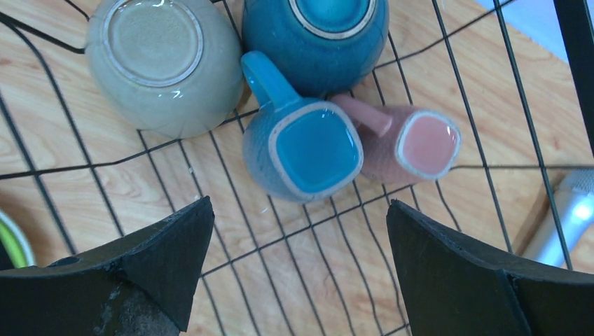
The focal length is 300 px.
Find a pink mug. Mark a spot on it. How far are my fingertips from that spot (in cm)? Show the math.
Where the fingertips would meet: at (299, 206), depth ≈ 14.9 cm
Pink mug: at (411, 138), depth ≈ 19.5 cm
Ahead = object depth - fingertip depth = 19.5 - 14.9 = 4.6 cm
Right of the fingertips ≈ 7.2 cm
Down from the fingertips ≈ -3.9 cm
Straight-line distance = √(ahead² + right² + down²) = √(4.6² + 7.2² + (-3.9)²) = 9.4 cm
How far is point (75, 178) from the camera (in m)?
0.259
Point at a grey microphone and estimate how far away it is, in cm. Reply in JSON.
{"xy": [574, 192], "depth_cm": 32.3}
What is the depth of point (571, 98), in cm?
35.3
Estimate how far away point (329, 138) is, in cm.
16.9
